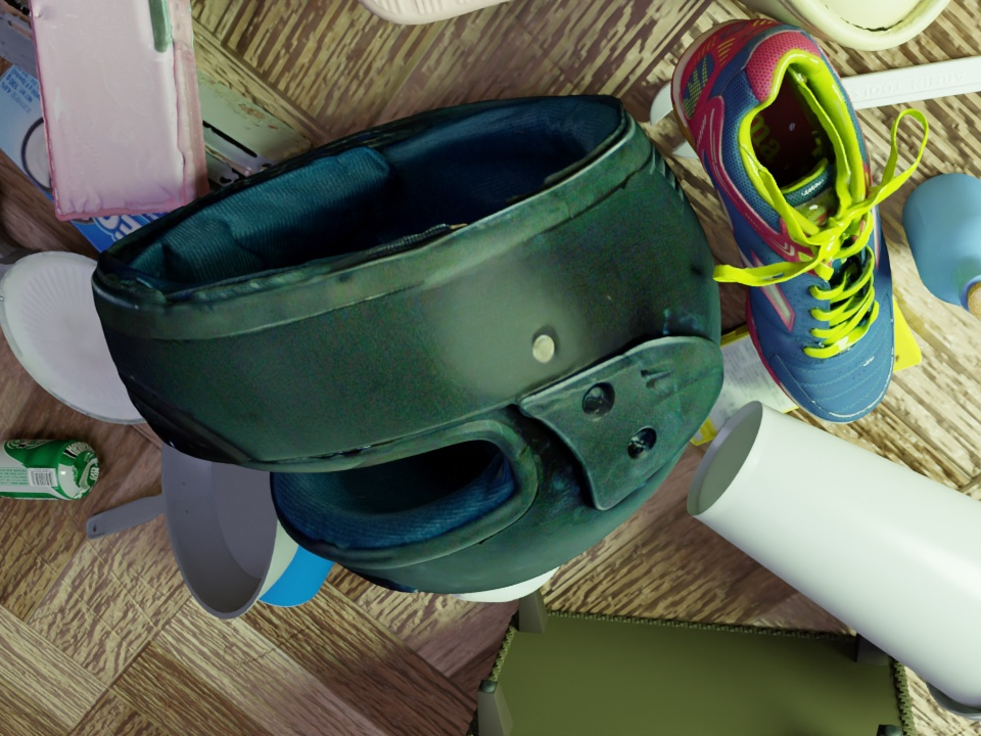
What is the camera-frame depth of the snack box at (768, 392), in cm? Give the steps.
Edge pixels: (690, 440), (921, 352)
True size parallel to the image plane: about 15.6 cm
Size in pixels = sqrt((921 - 690)^2 + (440 - 352)^2) = 247 px
Focal length: about 940 px
Distance = focal length * true size / size in pixels = 940 * 15.6 / 247 = 59.4 cm
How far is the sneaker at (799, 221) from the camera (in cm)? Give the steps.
Edge pixels: (799, 27), (799, 407)
True size parallel to the image plane: about 19.3 cm
Size in pixels = 407 - 27 = 380 px
Distance = focal length * true size / size in pixels = 940 * 19.3 / 380 = 47.7 cm
